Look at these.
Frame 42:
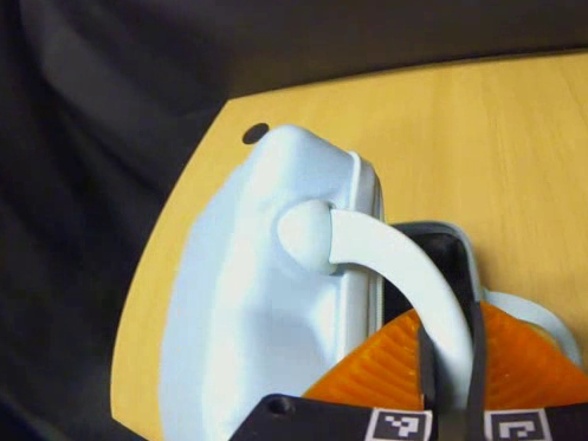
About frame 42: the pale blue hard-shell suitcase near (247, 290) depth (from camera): 15.5 centimetres
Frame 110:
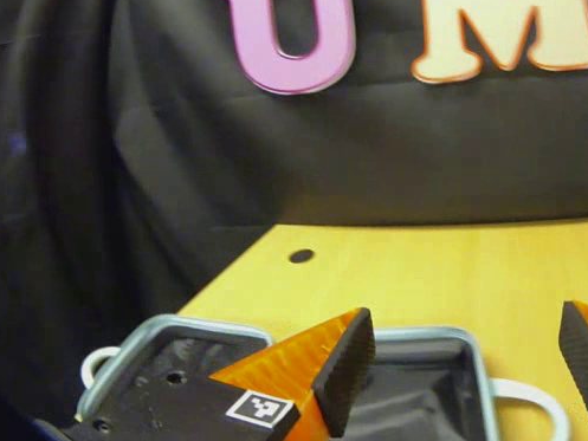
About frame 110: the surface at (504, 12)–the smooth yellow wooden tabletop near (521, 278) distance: 50.0 centimetres
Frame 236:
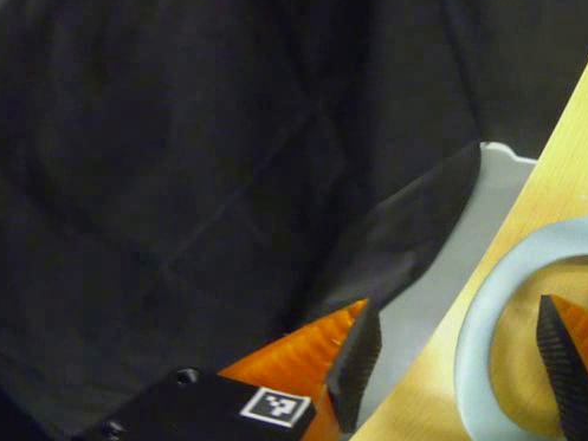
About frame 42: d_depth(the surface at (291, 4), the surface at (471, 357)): 42.2 centimetres
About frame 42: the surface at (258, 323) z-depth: 14.6 centimetres
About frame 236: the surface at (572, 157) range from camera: 17.0 centimetres
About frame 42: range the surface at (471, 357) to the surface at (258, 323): 7.9 centimetres
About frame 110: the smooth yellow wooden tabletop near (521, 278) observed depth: 49.4 centimetres
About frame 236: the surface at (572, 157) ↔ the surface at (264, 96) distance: 39.0 centimetres
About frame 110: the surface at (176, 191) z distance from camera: 96.9 centimetres
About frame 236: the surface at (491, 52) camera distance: 55.1 centimetres
